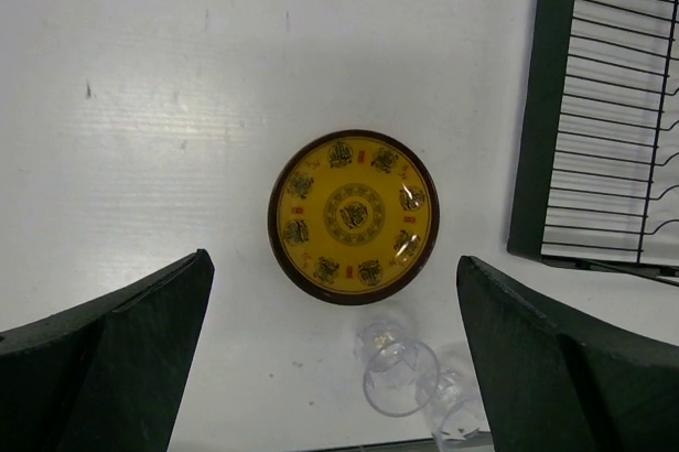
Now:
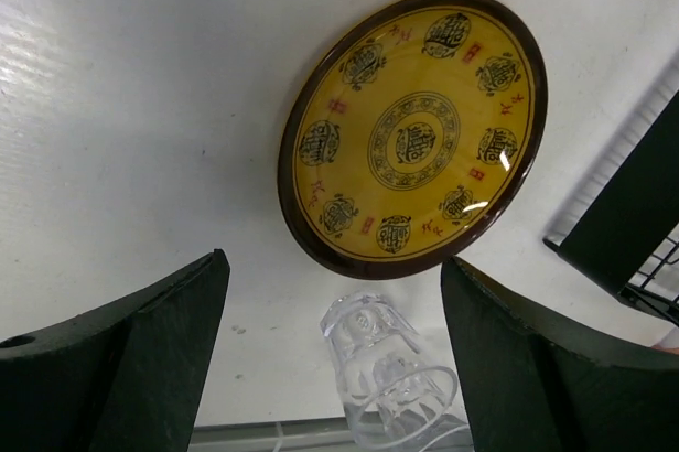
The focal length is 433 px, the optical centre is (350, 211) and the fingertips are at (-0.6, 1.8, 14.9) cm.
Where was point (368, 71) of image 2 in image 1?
[306, 187]
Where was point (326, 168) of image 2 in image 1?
[306, 245]
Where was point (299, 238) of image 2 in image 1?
[307, 290]
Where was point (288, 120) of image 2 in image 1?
[269, 225]
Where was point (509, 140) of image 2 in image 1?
[417, 191]
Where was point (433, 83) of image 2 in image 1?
[347, 179]
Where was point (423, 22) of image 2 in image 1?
[322, 154]
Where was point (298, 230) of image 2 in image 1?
[304, 285]
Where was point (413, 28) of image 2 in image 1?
[318, 158]
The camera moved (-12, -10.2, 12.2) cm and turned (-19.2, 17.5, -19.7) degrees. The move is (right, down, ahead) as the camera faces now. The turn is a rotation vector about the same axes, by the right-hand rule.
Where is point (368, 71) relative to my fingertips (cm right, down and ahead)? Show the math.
Match in image 1: (306, 187)
Lens distortion: small
With the camera's turn undone = (306, 187) rotated by (19.2, -17.5, 19.7) degrees = (195, -16)
Parallax in x = 195 − 368 = -173 px
Pixels from centre = 195 − 350 = -155 px
Depth = (focal length × move right − pixels from centre × move ahead) / parallax = (433 × (-12) − (-155) × 12.2) / (-173) = (-5196 − (-1891)) / (-173) = -3305 / (-173) = 19.1 cm
Right of the camera = (x − centre x) × depth / focal length = (368 − 350) × 19.1 / 433 = 0.8 cm
Down from the camera = (y − centre y) × depth / focal length = (71 − 211) × 19.1 / 433 = -6.2 cm
From the fingertips = (right, down, depth) − fingertips = (0.8, -6.2, 19.1) − (-0.6, 1.8, 14.9) = (1.4, -8.0, 4.2) cm
Between the fingers? no
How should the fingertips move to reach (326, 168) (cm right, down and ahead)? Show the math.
Match in image 1: (306, 245)
Lens distortion: small
With the camera's turn undone = (306, 245) rotated by (19.2, -17.5, 19.7) degrees = (177, 51)
Parallax in x = 177 − 326 = -149 px
Pixels from centre = 177 − 350 = -173 px
Depth = (focal length × move right − pixels from centre × move ahead) / parallax = (433 × (-12) − (-173) × 12.2) / (-149) = (-5196 − (-2110.6)) / (-149) = -3085.4 / (-149) = 20.7 cm
Right of the camera = (x − centre x) × depth / focal length = (326 − 350) × 20.7 / 433 = -1.1 cm
Down from the camera = (y − centre y) × depth / focal length = (168 − 211) × 20.7 / 433 = -2.1 cm
From the fingertips = (right, down, depth) − fingertips = (-1.1, -2.1, 20.7) − (-0.6, 1.8, 14.9) = (-0.5, -3.9, 5.8) cm
Between the fingers? no
